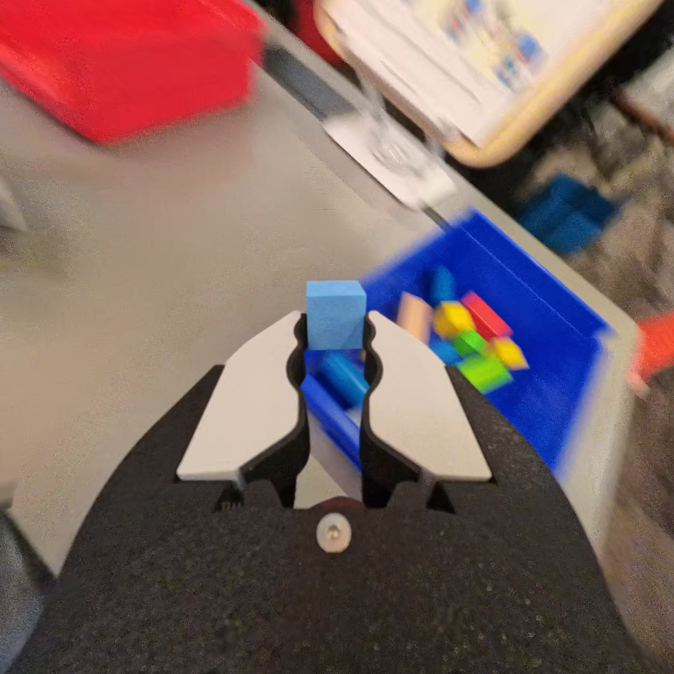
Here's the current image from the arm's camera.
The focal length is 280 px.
Input: Compute the norm of the vector from the spot at pixel (132, 0) to the grey table @ (164, 237). Report lengths in millimeters. Answer in JSON.
Output: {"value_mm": 423}
Input: The grey table @ (164, 237) or the light blue cube @ (335, 315): which one is nearer the camera? Answer in JSON.
Output: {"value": "light blue cube"}
Input: Camera-to-spot at pixel (549, 405) range in millimeters? Answer in JSON.
Output: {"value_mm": 276}
Input: depth of the spot at pixel (136, 131)
Report lengths in millimeters. Answer in JSON.
Output: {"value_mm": 367}
Input: Camera distance of the spot at pixel (668, 597) in millimeters? Answer in JSON.
Output: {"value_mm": 1048}
Input: How much distance separates the camera from the spot at pixel (132, 0) in millimeters? Answer in JSON.
Output: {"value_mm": 424}
Input: Need to know the nearer one: the spot at pixel (584, 647) or the spot at pixel (90, 443). Answer in JSON.
Output: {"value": "spot at pixel (584, 647)"}
